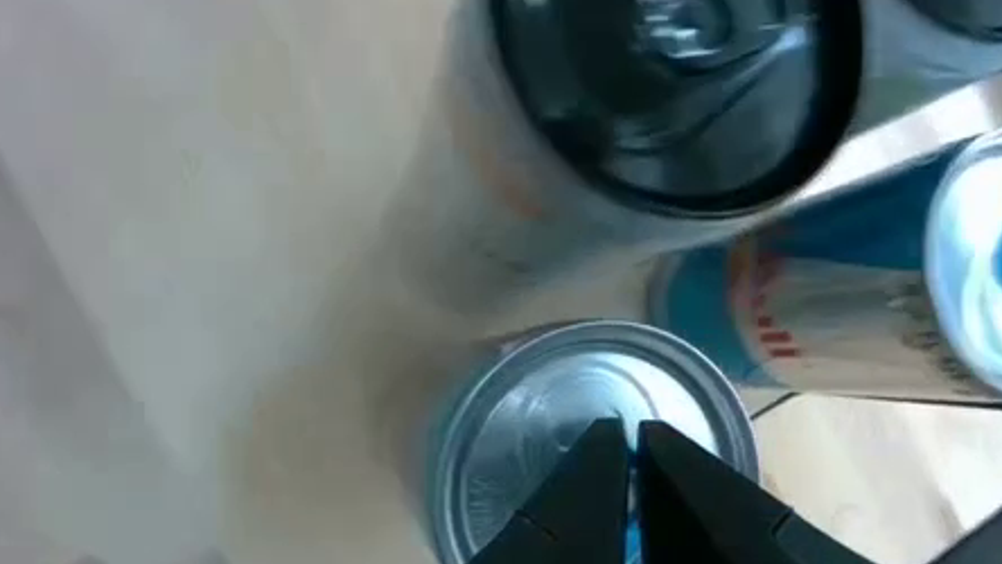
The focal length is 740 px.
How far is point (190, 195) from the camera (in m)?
0.217
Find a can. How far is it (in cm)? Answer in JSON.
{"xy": [951, 285], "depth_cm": 13.0}
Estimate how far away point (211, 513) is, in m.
0.216
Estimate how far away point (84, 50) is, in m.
0.211
